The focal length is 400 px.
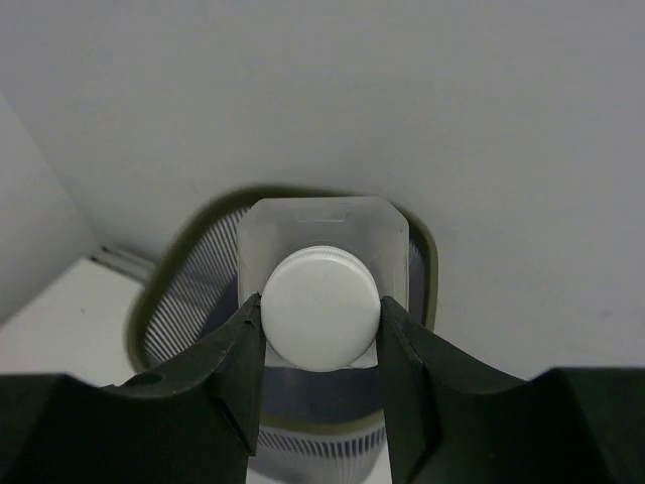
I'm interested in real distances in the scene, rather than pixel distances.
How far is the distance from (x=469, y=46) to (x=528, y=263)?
0.759ft

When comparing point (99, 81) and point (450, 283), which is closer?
point (450, 283)

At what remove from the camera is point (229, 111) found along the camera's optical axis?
46.6 centimetres

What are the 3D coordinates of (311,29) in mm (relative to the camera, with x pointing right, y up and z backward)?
(-16, 197, -357)

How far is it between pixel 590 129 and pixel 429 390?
322 mm

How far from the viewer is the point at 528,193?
368 mm

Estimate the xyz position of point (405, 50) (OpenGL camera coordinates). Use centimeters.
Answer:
(6.4, 16.6, -33.3)

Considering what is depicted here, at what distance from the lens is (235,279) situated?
0.490 m

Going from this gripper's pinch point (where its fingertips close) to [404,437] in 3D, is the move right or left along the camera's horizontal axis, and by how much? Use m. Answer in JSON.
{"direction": "right", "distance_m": 0.022}

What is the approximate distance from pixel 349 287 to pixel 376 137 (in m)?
0.297

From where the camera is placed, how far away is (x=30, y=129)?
2.332ft

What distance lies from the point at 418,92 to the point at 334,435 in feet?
0.945

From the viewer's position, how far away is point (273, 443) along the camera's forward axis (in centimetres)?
32.3

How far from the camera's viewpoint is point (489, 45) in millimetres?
303

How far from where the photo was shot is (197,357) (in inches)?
3.46

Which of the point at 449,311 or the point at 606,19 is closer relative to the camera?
the point at 606,19

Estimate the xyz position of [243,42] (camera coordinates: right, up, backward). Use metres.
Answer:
(-0.087, 0.206, -0.397)

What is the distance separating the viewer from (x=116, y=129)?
0.593 metres

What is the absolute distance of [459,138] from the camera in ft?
1.192

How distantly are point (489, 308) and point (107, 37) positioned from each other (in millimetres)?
573

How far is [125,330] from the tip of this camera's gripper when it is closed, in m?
0.244

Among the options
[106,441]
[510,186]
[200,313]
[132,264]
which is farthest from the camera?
[132,264]

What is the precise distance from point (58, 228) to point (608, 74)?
95.3 centimetres

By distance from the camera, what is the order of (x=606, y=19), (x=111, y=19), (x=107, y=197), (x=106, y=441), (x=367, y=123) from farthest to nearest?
(x=107, y=197) → (x=111, y=19) → (x=367, y=123) → (x=606, y=19) → (x=106, y=441)

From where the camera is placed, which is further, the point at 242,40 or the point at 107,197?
the point at 107,197

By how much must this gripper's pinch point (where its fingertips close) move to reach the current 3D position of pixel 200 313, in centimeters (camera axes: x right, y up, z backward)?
(-13.7, -5.0, -27.7)

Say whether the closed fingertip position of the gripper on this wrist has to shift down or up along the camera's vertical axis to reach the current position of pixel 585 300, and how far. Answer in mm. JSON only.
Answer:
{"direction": "down", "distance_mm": 36}
